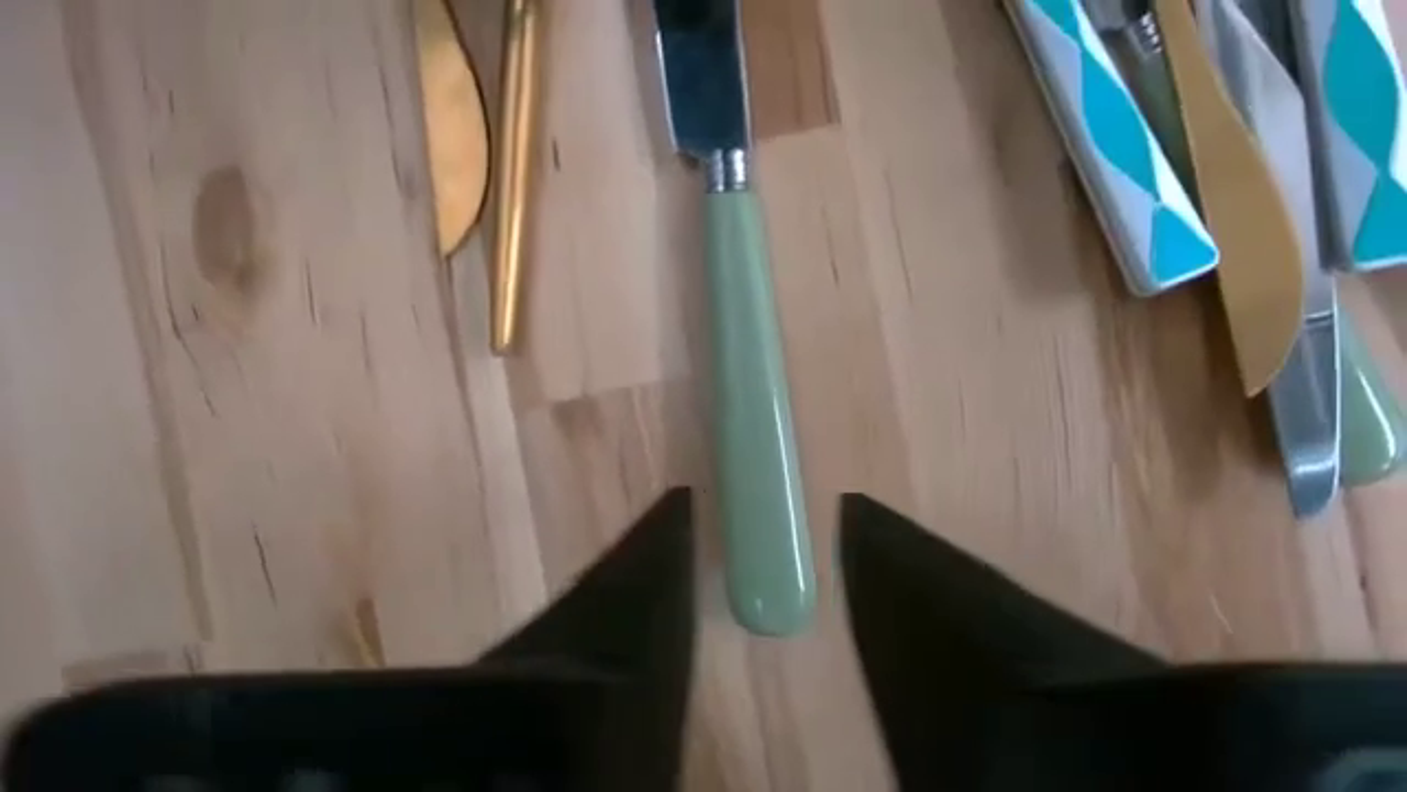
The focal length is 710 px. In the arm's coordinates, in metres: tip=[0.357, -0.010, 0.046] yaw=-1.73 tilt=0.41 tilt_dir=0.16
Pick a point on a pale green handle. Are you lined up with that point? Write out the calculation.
Pale green handle: pixel (759, 471)
Spot straight below the gripper: (794, 487)
Offset right in the picture ≈ -0.009 m
Offset up in the picture ≈ 0.004 m
Picture right, in the arm's axes = (cos(yaw), sin(yaw)) = (cos(-1.73), sin(-1.73)) = (-0.159, -0.987)
Picture up, in the arm's axes = (-sin(yaw), cos(yaw)) = (0.987, -0.159)
Move = offset right × picture right + offset up × picture up = -0.009 × (-0.159, -0.987) + 0.004 × (0.987, -0.159) = (0.005, 0.008) m
Target = tip + move = (0.357, -0.010) + (0.005, 0.008) = (0.362, -0.002) m
Distance to move = √(0.005² + 0.008²) = 0.009 m
Lined up (within 0.02 m)? 0.009 < 0.02, so yes
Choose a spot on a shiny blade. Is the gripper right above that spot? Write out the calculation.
Shiny blade: pixel (711, 119)
Spot straight below the gripper: (794, 487)
Offset right in the picture ≈ -0.018 m
Offset up in the picture ≈ 0.081 m
Picture right, in the arm's axes = (cos(yaw), sin(yaw)) = (cos(-1.73), sin(-1.73)) = (-0.159, -0.987)
Picture up, in the arm's axes = (-sin(yaw), cos(yaw)) = (0.987, -0.159)
Move = offset right × picture right + offset up × picture up = -0.018 × (-0.159, -0.987) + 0.081 × (0.987, -0.159) = (0.083, 0.005) m
Target = tip + move = (0.357, -0.010) + (0.083, 0.005) = (0.440, -0.005) m
Distance to move = √(0.083² + 0.005²) = 0.083 m
Lined up (within 0.02 m)? 0.083 ≥ 0.02, so no
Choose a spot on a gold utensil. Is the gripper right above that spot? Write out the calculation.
Gold utensil: pixel (1243, 205)
Spot straight below the gripper: (794, 487)
Offset right in the picture ≈ 0.088 m
Offset up in the picture ≈ 0.058 m
Picture right, in the arm's axes = (cos(yaw), sin(yaw)) = (cos(-1.73), sin(-1.73)) = (-0.159, -0.987)
Picture up, in the arm's axes = (-sin(yaw), cos(yaw)) = (0.987, -0.159)
Move = offset right × picture right + offset up × picture up = 0.088 × (-0.159, -0.987) + 0.058 × (0.987, -0.159) = (0.043, -0.096) m
Target = tip + move = (0.357, -0.010) + (0.043, -0.096) = (0.400, -0.106) m
Distance to move = √(0.043² + (-0.096)²) = 0.105 m
Lined up (within 0.02 m)? 0.105 ≥ 0.02, so no
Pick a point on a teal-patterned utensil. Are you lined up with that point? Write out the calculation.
Teal-patterned utensil: pixel (1159, 240)
Spot straight below the gripper: (794, 487)
Offset right in the picture ≈ 0.071 m
Offset up in the picture ≈ 0.050 m
Picture right, in the arm's axes = (cos(yaw), sin(yaw)) = (cos(-1.73), sin(-1.73)) = (-0.159, -0.987)
Picture up, in the arm's axes = (-sin(yaw), cos(yaw)) = (0.987, -0.159)
Move = offset right × picture right + offset up × picture up = 0.071 × (-0.159, -0.987) + 0.050 × (0.987, -0.159) = (0.038, -0.078) m
Target = tip + move = (0.357, -0.010) + (0.038, -0.078) = (0.395, -0.088) m
Distance to move = √(0.038² + (-0.078)²) = 0.087 m
Lined up (within 0.02 m)? 0.087 ≥ 0.02, so no
